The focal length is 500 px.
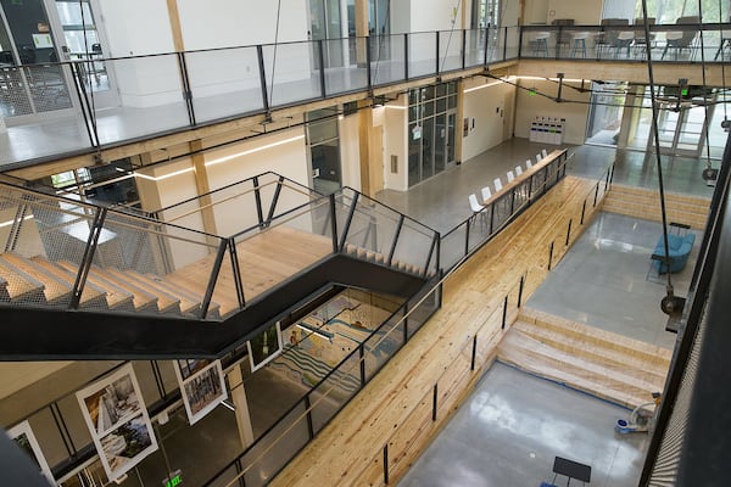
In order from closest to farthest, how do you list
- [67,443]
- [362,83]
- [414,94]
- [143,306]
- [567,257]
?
[143,306]
[67,443]
[362,83]
[567,257]
[414,94]

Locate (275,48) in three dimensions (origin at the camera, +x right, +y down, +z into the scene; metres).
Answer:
(-1.40, -3.07, 7.79)

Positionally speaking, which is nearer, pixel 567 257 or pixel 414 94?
pixel 567 257

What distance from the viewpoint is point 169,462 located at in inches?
289

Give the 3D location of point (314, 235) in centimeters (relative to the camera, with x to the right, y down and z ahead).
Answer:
(-64, -10, 628)

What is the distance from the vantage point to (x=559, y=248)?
11453 mm

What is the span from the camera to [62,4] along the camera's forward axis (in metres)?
7.00

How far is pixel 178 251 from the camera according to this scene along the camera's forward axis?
16.8 feet

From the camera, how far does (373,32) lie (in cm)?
1304

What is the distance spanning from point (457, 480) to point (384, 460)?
114 centimetres

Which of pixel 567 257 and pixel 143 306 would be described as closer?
pixel 143 306

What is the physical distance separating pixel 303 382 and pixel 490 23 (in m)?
14.6

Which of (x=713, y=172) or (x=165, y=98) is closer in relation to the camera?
(x=165, y=98)

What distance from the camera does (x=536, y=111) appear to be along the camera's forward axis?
769 inches

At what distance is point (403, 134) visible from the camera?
1382 centimetres

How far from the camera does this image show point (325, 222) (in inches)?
239

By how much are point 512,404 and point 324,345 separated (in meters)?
3.21

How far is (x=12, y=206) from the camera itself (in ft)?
12.9

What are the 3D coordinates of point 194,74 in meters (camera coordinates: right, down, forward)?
(-2.39, -2.35, 6.93)

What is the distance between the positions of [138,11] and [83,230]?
16.0 feet

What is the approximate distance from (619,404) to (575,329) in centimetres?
163

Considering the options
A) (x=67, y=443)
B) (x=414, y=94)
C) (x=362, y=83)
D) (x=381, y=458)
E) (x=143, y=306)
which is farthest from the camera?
(x=414, y=94)

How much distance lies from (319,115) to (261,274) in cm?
687
